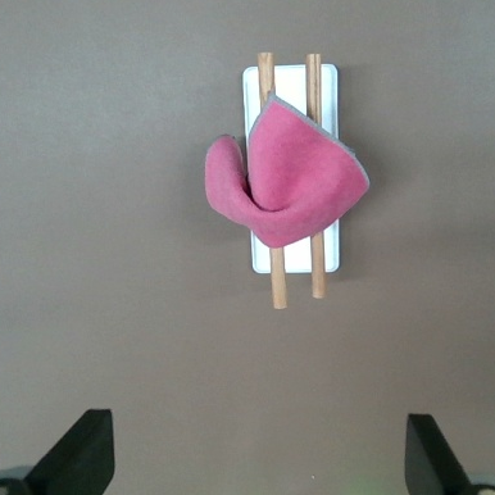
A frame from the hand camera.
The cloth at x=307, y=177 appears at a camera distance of 46 cm.
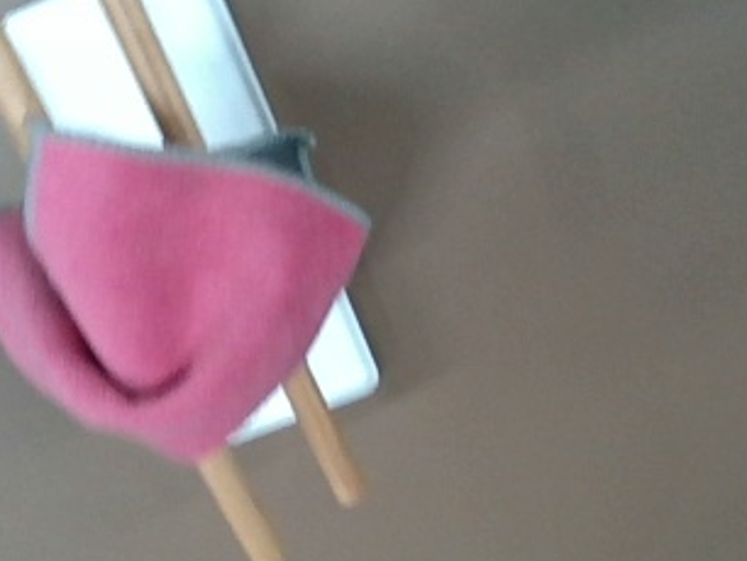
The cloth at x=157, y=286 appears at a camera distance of 34 cm.
